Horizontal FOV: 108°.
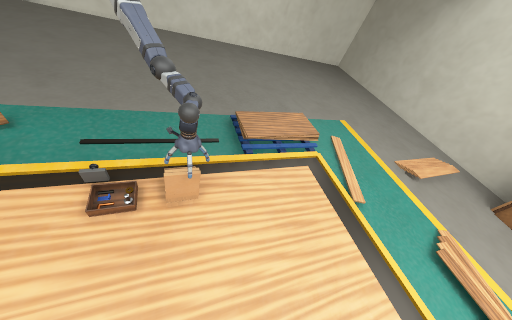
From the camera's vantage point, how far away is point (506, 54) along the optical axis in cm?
356.0

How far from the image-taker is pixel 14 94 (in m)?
2.139

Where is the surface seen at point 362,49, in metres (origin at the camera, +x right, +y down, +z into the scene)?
(3.478, -3.609, 6.151)

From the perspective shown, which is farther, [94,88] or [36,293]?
[94,88]

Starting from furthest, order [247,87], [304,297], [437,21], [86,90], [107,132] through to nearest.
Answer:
[437,21] > [247,87] > [86,90] > [107,132] > [304,297]

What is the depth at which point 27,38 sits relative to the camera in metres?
2.893

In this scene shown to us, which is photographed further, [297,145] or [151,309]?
[297,145]

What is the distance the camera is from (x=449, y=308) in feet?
6.177

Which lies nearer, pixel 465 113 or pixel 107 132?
pixel 107 132

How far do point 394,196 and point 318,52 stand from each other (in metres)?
5.525

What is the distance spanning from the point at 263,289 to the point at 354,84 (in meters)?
6.811

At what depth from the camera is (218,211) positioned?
1026 millimetres

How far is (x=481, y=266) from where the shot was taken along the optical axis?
2.383 m

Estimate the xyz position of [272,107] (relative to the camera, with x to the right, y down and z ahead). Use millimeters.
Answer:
(315, -1001, 3591)

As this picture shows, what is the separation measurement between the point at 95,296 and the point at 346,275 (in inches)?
43.43

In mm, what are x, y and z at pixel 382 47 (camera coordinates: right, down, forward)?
(3749, -3334, 5582)

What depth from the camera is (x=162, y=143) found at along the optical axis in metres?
2.259

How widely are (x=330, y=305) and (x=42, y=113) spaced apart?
317.4cm

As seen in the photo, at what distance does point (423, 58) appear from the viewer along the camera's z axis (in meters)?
4.708

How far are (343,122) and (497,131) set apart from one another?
9.573 feet

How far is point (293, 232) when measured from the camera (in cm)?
106.8

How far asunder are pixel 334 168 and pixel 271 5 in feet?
15.644

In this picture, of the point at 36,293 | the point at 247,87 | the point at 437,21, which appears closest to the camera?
the point at 36,293
